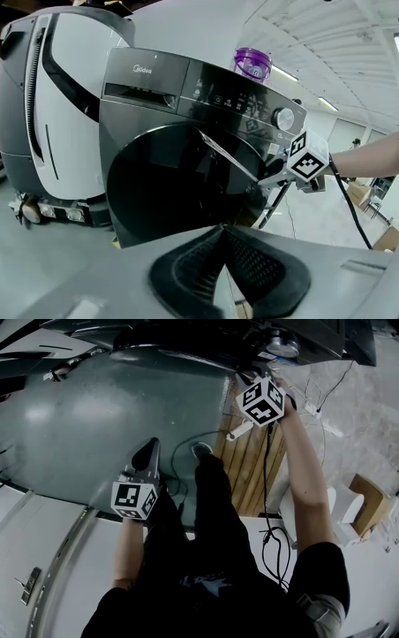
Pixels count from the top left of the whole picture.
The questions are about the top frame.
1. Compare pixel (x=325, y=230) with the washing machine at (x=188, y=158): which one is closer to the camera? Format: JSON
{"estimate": "washing machine at (x=188, y=158)"}
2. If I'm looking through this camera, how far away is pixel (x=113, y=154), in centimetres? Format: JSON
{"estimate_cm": 34.4}
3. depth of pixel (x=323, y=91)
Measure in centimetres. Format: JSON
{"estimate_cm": 290.9}
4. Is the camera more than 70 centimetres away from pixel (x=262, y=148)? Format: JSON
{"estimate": false}
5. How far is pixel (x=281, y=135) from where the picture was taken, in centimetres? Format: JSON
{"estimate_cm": 35.1}
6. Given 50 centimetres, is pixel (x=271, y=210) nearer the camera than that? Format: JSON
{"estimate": false}
